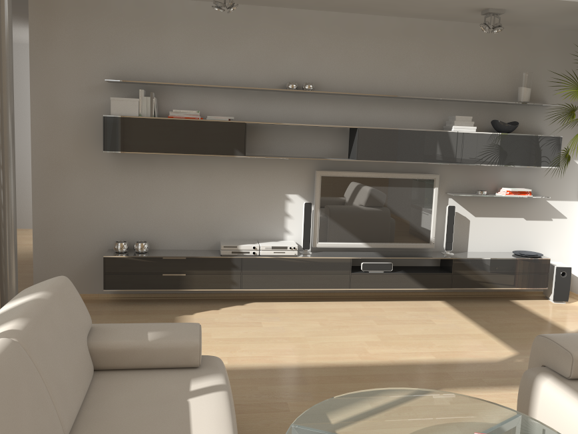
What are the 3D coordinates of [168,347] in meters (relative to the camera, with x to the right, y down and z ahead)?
(-0.57, 0.62, 2.82)

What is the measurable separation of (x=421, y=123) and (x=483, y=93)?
0.69 meters

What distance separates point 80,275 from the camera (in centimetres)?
543

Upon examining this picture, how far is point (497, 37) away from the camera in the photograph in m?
5.68

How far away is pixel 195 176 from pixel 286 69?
4.24ft

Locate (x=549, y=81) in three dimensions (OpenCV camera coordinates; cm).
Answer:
(260, -136, 582)

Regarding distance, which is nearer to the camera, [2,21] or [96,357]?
[96,357]

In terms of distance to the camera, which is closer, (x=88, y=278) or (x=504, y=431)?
(x=504, y=431)

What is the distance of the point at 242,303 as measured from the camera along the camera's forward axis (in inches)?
216

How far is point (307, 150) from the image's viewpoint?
5567mm

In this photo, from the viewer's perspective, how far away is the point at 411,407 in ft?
8.72

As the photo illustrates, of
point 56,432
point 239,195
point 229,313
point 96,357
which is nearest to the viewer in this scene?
point 56,432

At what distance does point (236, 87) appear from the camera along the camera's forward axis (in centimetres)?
519

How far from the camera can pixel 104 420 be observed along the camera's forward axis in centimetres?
234

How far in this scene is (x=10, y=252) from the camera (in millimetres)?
4443

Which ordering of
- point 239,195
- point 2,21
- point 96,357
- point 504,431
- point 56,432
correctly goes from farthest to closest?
point 239,195
point 2,21
point 96,357
point 504,431
point 56,432

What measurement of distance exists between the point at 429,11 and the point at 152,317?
11.8ft

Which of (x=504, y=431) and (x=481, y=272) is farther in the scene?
(x=481, y=272)

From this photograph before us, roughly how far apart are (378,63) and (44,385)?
4362 millimetres

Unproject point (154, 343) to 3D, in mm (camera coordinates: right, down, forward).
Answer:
(-635, 596, 2822)

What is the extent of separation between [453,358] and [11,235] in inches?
133

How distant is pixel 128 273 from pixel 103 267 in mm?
214

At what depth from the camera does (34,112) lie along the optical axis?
5171 mm
